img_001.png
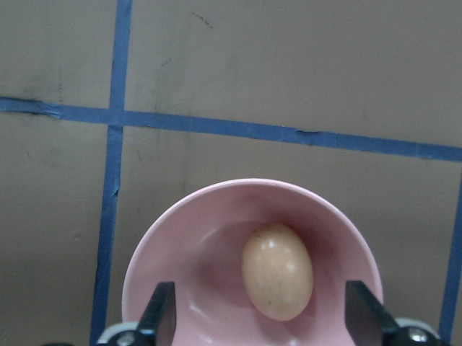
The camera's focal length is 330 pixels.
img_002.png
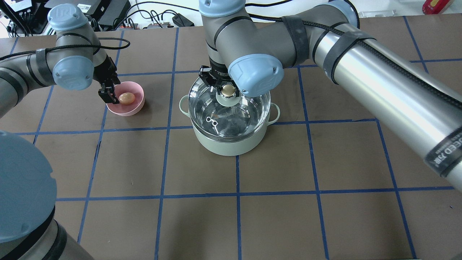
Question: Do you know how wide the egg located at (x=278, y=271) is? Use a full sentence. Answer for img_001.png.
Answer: The width across the egg located at (x=278, y=271) works out to 0.042 m.

